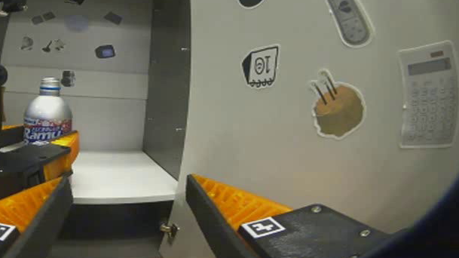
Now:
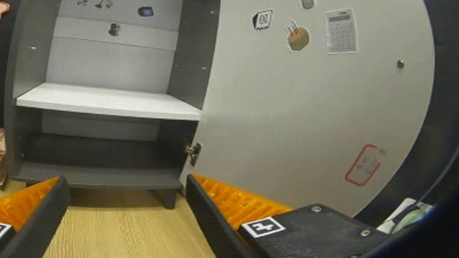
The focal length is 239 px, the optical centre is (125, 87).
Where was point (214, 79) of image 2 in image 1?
[189, 149]
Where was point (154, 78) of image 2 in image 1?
[124, 134]
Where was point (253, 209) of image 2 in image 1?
on the gripper
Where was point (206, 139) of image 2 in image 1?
[182, 222]
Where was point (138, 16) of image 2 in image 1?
[96, 59]
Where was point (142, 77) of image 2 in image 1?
[109, 134]
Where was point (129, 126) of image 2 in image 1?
hidden
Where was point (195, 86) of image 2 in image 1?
[169, 149]
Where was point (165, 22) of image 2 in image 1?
[131, 63]
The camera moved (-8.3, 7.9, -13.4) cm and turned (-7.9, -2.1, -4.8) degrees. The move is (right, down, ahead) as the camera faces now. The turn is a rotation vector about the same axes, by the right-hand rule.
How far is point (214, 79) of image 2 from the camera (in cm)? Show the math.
Match in image 1: (189, 149)
Lens distortion: too large to triangulate
Depth by eye ~ 44.8 cm
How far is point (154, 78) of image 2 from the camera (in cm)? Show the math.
Match in image 1: (124, 134)
Lens distortion: too large to triangulate
Depth by eye ~ 75.1 cm
